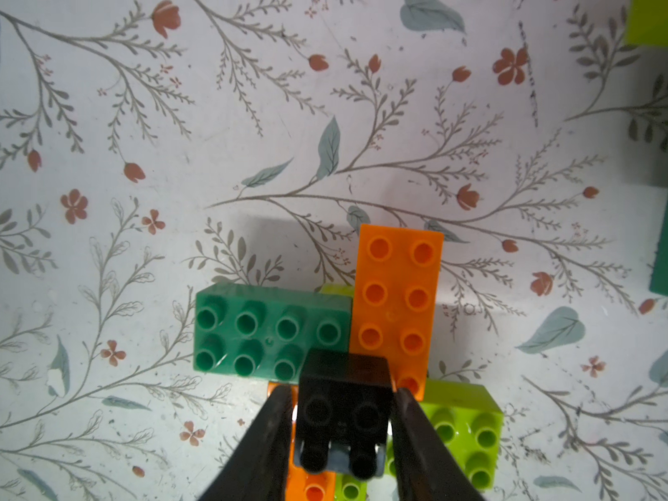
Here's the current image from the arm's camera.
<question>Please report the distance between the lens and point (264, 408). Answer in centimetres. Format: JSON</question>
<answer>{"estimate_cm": 8.3}</answer>
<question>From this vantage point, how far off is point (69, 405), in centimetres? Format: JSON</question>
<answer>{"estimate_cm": 17.3}</answer>
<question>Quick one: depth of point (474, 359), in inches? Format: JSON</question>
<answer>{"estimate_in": 5.9}</answer>
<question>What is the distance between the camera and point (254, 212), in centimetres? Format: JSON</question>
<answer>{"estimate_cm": 15.0}</answer>
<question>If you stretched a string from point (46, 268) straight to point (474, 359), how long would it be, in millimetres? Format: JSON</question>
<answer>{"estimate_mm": 244}</answer>
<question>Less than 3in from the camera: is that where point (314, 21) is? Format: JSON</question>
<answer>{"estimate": false}</answer>
